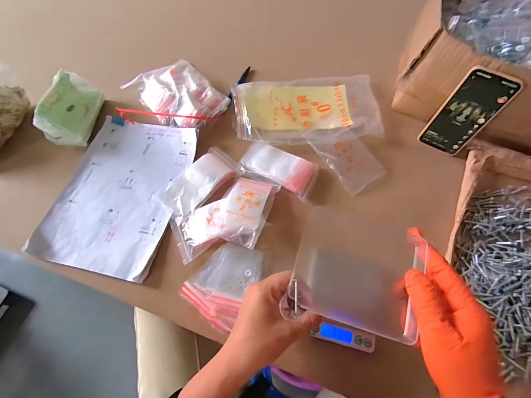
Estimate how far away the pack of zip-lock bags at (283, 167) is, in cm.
47.5
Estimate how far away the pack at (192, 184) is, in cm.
46.4
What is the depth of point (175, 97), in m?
0.516
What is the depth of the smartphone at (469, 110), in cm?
45.5
